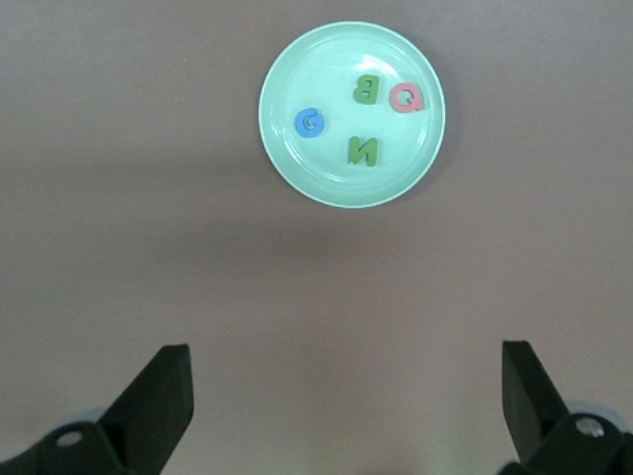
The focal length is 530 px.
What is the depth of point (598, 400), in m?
0.631
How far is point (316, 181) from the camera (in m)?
0.583
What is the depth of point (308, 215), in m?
0.603
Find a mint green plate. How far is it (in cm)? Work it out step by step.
Location: (353, 102)
Edge pixels: (259, 115), (444, 115)
Apparent size = 444 - 259 = 185 px
True size ~ 19.7 cm
Distance = focal length * true size / apparent size = 530 * 19.7 / 185 = 56.4 cm
